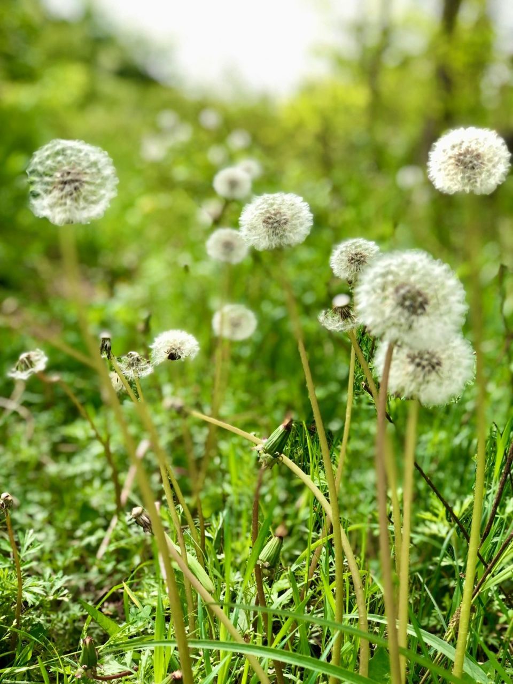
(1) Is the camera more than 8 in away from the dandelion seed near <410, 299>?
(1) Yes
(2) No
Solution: (1) Yes
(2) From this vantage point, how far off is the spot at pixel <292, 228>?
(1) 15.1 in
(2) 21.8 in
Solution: (1) 15.1 in
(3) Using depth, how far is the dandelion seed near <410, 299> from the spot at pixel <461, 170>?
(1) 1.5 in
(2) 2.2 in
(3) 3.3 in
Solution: (3) 3.3 in
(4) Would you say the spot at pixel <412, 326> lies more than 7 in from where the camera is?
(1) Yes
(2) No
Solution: (1) Yes
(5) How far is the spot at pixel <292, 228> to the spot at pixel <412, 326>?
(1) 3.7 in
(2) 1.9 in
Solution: (1) 3.7 in
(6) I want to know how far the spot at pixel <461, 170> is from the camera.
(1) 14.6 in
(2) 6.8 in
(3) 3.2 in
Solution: (1) 14.6 in
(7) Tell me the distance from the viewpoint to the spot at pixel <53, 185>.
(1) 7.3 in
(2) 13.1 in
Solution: (2) 13.1 in
